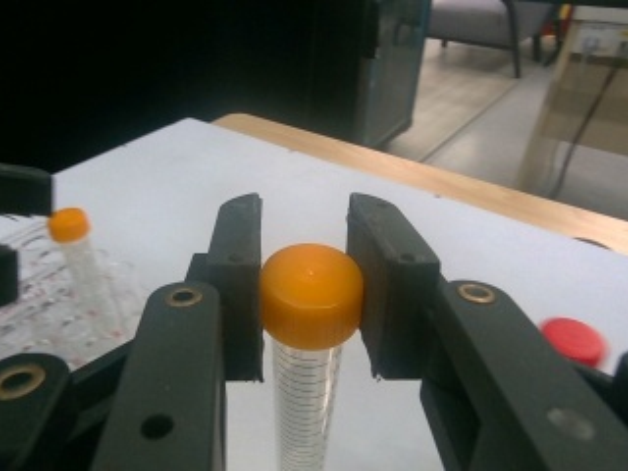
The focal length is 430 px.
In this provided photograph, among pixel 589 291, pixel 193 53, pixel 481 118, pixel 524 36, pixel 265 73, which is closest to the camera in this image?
pixel 589 291

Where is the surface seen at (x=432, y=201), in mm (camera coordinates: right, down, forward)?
(129, -38, 482)

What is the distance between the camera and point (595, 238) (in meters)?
0.466

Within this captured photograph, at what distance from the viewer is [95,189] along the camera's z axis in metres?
0.480

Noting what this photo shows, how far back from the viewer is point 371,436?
261 mm

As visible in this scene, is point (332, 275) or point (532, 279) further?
point (532, 279)

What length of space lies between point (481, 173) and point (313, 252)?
2.094 metres

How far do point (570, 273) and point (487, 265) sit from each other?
0.225 feet

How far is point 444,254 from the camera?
407 millimetres

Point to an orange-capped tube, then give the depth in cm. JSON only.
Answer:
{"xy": [311, 295], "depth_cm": 8.3}

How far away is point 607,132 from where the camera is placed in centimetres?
139.3

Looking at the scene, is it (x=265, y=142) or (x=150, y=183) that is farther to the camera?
(x=265, y=142)

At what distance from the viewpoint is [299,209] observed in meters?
0.460

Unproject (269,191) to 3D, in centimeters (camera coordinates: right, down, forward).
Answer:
(-5.1, -5.1, 48.8)

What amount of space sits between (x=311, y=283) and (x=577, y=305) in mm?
351

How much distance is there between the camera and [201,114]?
56.96 inches

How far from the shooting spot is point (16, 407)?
0.147 ft

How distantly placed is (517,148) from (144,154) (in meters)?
2.139
